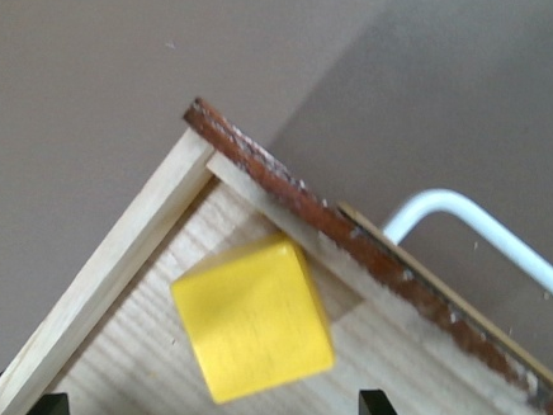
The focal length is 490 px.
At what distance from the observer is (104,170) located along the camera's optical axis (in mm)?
339

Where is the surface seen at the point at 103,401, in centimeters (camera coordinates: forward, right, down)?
(23.5, -8.6, 9.6)

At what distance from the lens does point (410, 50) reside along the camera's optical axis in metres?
0.303

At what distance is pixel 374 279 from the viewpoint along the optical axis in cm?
15.3

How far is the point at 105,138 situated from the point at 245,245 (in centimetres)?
17.4

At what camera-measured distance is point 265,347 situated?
17.6 centimetres

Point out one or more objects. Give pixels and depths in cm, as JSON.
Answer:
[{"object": "white handle", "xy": [524, 259], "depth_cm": 18.6}, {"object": "block", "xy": [251, 319], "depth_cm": 17.5}]

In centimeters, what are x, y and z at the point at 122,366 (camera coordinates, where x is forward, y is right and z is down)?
(23.2, -7.5, 7.7)

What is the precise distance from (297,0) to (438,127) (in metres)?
0.116

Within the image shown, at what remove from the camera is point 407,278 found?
0.496 ft

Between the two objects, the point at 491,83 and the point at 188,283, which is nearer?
the point at 188,283

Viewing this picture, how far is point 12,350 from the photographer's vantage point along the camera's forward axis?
0.371 m

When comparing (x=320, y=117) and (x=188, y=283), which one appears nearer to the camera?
(x=188, y=283)

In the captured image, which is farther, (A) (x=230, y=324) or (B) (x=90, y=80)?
(B) (x=90, y=80)

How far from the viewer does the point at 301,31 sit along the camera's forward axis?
1.013 ft

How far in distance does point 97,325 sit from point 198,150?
115 millimetres

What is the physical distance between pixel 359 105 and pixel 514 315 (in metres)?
0.165

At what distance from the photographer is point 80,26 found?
12.83 inches
